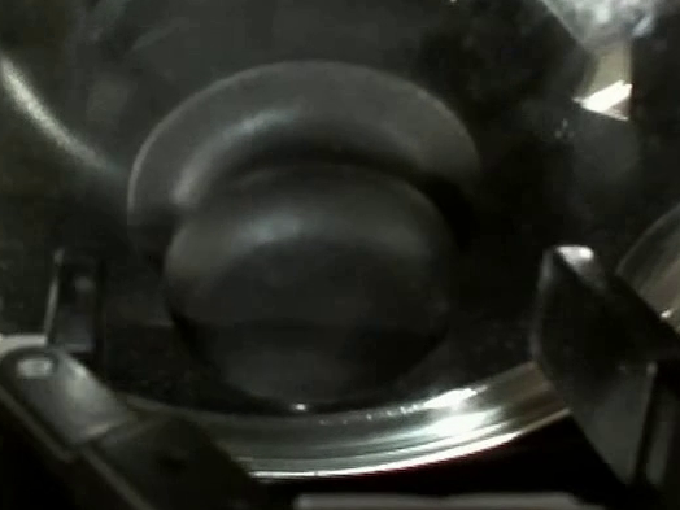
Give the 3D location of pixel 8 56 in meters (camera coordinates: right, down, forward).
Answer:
(-0.066, -0.040, 0.182)

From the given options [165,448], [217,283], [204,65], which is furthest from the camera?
[204,65]

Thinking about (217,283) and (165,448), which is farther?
(217,283)

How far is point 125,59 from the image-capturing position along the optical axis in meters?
0.185

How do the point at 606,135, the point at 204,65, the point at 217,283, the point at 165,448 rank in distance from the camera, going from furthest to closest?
the point at 606,135, the point at 204,65, the point at 217,283, the point at 165,448

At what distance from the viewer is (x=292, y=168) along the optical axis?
0.144 metres

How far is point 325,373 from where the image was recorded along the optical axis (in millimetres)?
154

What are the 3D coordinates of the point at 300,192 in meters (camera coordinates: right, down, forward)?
(-0.006, -0.009, 0.142)

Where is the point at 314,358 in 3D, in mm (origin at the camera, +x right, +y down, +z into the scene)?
(-4, 16, 152)

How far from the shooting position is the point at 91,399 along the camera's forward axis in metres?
0.111

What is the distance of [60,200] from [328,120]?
0.081 m

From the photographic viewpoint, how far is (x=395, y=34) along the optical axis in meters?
0.189

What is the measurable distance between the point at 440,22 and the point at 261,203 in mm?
69

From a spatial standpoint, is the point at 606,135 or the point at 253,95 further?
the point at 606,135

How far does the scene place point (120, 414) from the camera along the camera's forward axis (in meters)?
0.105

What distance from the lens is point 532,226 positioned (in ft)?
0.709

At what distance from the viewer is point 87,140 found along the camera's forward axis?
195 mm

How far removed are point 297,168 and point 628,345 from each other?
0.176 ft

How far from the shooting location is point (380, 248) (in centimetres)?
14.3

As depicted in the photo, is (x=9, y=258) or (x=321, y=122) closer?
(x=321, y=122)

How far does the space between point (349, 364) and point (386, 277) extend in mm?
17

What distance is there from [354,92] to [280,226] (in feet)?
0.079
